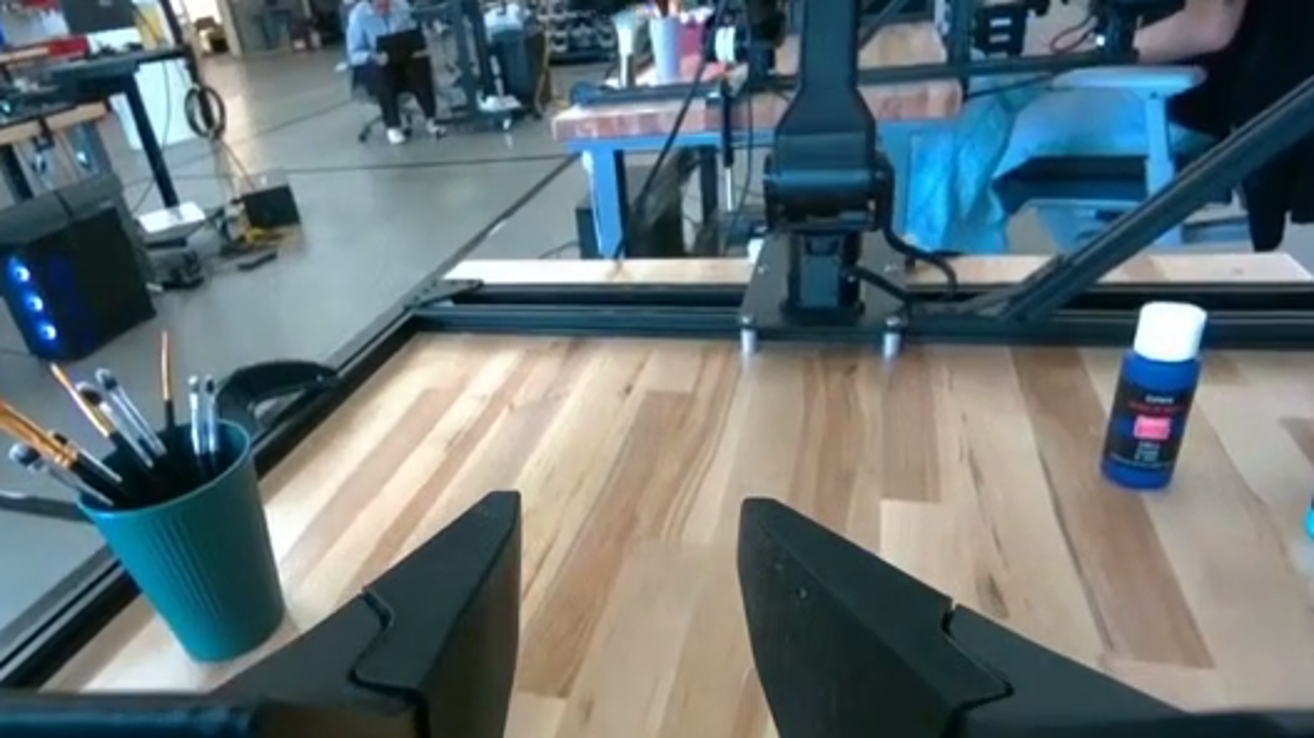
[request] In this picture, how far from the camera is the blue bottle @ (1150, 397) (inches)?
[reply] 16.3 inches.
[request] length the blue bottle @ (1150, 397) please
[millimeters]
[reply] 101 millimeters.
